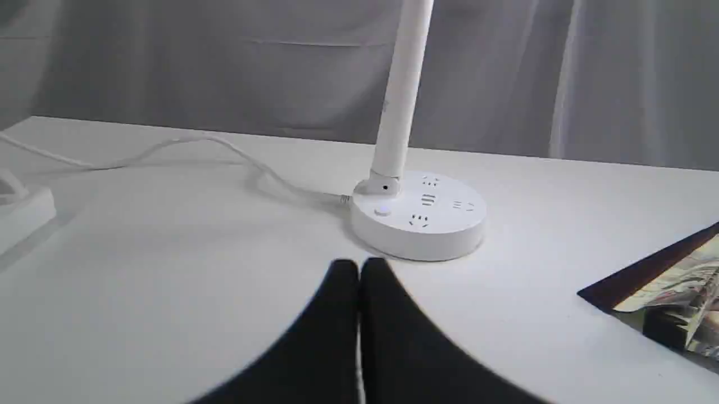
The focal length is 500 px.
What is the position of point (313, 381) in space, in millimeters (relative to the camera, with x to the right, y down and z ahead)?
(-5, 27, 66)

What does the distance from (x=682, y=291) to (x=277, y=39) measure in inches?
50.62

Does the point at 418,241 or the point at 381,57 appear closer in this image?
the point at 418,241

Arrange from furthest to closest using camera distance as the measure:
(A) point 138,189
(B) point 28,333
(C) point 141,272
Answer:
(A) point 138,189
(C) point 141,272
(B) point 28,333

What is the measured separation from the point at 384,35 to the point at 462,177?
89.2cm

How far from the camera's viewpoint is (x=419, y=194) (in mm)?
547

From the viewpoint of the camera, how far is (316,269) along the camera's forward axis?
466 millimetres

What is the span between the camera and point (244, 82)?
1.550m

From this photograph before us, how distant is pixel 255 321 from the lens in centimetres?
40.2

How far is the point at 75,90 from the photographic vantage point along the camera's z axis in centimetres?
161.3

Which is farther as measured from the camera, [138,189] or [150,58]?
[150,58]

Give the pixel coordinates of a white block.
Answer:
(22, 210)

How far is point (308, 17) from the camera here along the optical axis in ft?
4.822

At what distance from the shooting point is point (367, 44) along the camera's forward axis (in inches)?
58.09

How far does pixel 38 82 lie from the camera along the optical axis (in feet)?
5.310

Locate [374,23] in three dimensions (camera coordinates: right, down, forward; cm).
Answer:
(6.0, -42.8, 145.4)

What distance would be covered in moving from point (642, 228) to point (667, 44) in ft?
3.148

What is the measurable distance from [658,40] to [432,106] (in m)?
0.595
